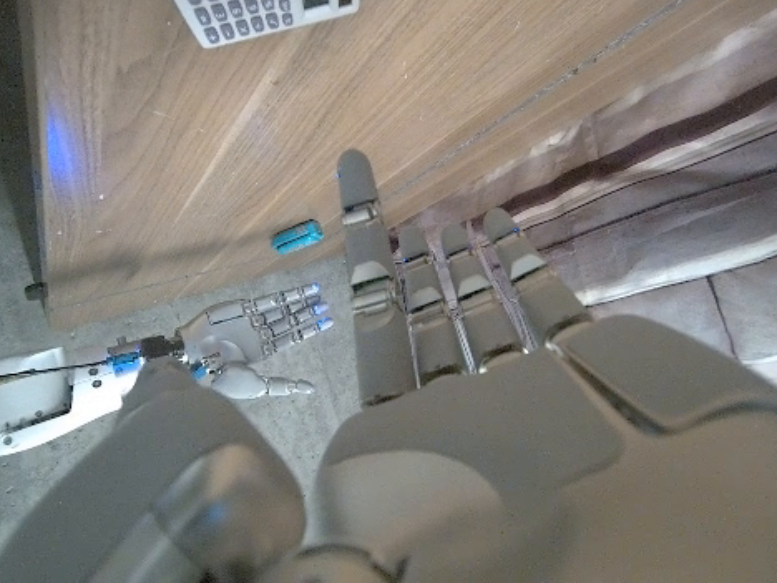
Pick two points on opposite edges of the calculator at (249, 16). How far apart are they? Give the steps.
True size ≈ 7.7 cm
Opposite edges: (183, 16), (342, 16)
Size in pixels = 342 - 183 = 159 px
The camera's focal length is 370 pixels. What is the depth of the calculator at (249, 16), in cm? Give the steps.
Depth = focal length * true size / size in pixels = 370 * 7.7 / 159 = 17.9 cm
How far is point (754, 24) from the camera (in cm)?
52.4
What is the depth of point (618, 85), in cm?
56.1
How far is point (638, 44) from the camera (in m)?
0.433
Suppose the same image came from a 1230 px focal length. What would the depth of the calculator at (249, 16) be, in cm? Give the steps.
Depth = focal length * true size / size in pixels = 1230 * 7.7 / 159 = 59.6 cm
